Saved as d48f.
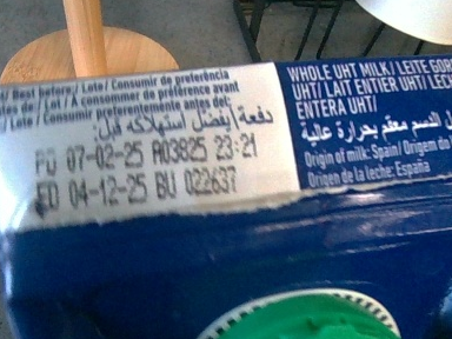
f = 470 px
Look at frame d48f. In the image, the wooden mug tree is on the left.
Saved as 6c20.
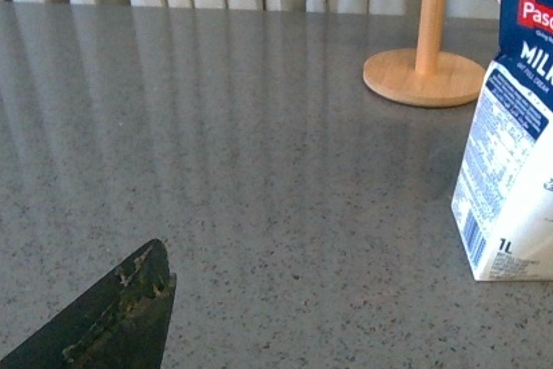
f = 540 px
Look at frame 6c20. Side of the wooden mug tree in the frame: right.
